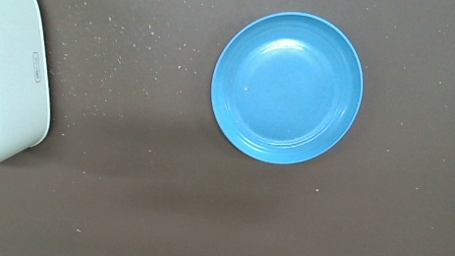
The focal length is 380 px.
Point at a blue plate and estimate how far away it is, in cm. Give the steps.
Pixel: (287, 81)
Opposite edges: (211, 88), (362, 88)
Size in pixels = 362 - 211 = 151 px
Physical size ≈ 19.6 cm
Distance from the camera = focal length × physical size / size in pixels = 380 × 19.6 / 151 = 49.3 cm
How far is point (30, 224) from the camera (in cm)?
61.4
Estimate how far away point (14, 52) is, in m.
0.433
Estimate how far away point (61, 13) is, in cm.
50.6
